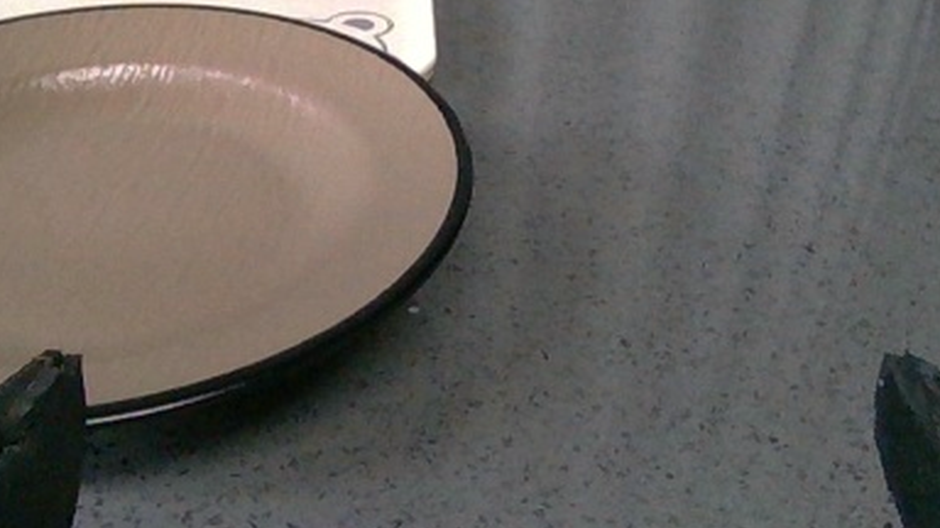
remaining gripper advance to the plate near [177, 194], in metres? 0.195 metres
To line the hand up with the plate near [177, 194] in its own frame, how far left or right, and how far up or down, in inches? 2.9 inches left, then 3.9 inches down
